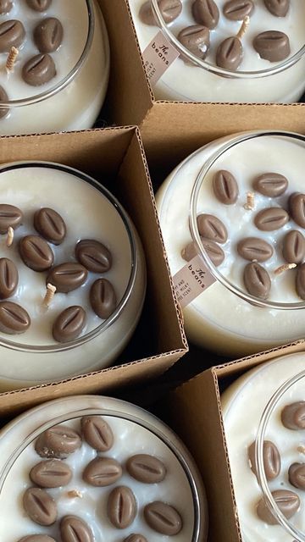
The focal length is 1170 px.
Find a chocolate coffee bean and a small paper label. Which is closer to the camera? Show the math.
Chocolate coffee bean: pixel (58, 442), depth ≈ 49.2 cm
Small paper label: pixel (158, 57), depth ≈ 56.1 cm
Compare the depths: 49.2 < 56.1
Closer: chocolate coffee bean
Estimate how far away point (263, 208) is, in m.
0.558
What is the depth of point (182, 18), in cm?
57.9
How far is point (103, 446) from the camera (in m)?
0.499
